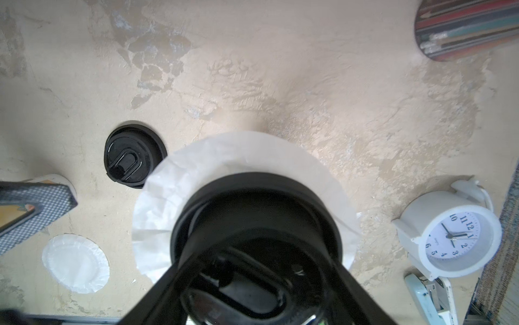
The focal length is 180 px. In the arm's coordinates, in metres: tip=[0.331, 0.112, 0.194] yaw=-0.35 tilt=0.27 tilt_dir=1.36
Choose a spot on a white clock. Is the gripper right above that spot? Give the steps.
White clock: pixel (452, 239)
Spot straight below the gripper: (262, 171)
Offset right in the image ~ 0.268 m
Offset up in the image ~ -0.080 m
Image right, in the arm's axes = (cos(yaw), sin(yaw)) = (cos(-0.35), sin(-0.35)) = (0.939, -0.343)
Image up, in the arm's axes = (-sin(yaw), cos(yaw)) = (0.343, 0.939)
Move = offset right * image right + offset up * image up = 0.268 * (0.939, -0.343) + (-0.080) * (0.343, 0.939) = (0.224, -0.167) m
New position = tip + move = (0.331, 0.112) + (0.224, -0.167) = (0.555, -0.055) m
Length of the move = sqrt(0.224**2 + (-0.167)**2) = 0.279 m
Lined up (within 0.02 m)? 0.279 >= 0.02, so no
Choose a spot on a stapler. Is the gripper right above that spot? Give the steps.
Stapler: pixel (429, 295)
Spot straight below the gripper: (262, 171)
Offset right in the image ~ 0.259 m
Offset up in the image ~ -0.173 m
Image right, in the arm's axes = (cos(yaw), sin(yaw)) = (cos(-0.35), sin(-0.35)) = (0.939, -0.343)
Image up, in the arm's axes = (-sin(yaw), cos(yaw)) = (0.343, 0.939)
Move = offset right * image right + offset up * image up = 0.259 * (0.939, -0.343) + (-0.173) * (0.343, 0.939) = (0.184, -0.251) m
New position = tip + move = (0.331, 0.112) + (0.184, -0.251) = (0.515, -0.139) m
Length of the move = sqrt(0.184**2 + (-0.251)**2) = 0.311 m
Lined up (within 0.02 m)? 0.311 >= 0.02, so no
